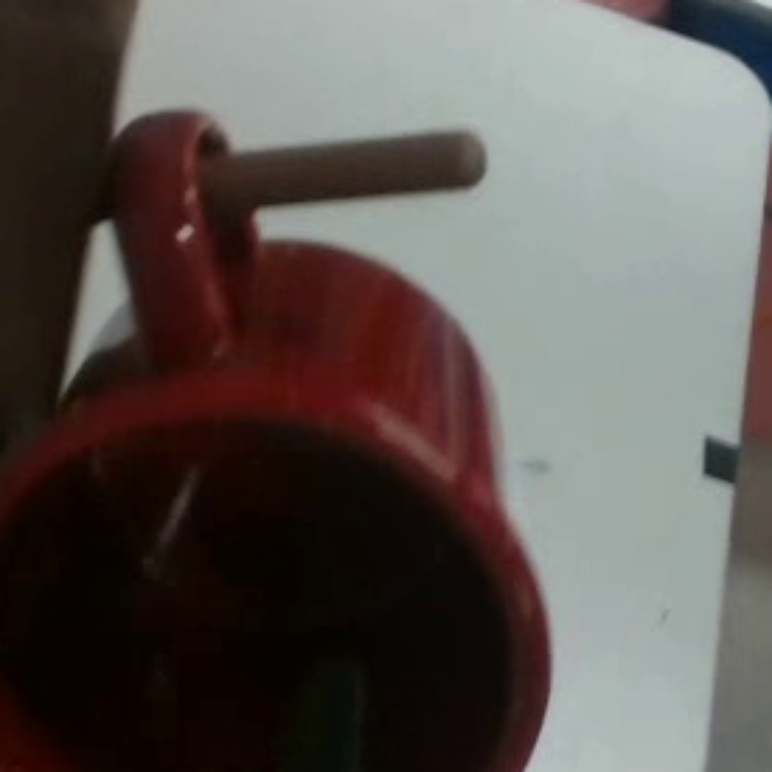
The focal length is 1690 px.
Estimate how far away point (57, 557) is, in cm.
32.4
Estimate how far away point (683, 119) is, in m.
0.722
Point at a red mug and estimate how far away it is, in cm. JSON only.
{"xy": [256, 506], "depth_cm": 34.9}
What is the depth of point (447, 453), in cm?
26.9
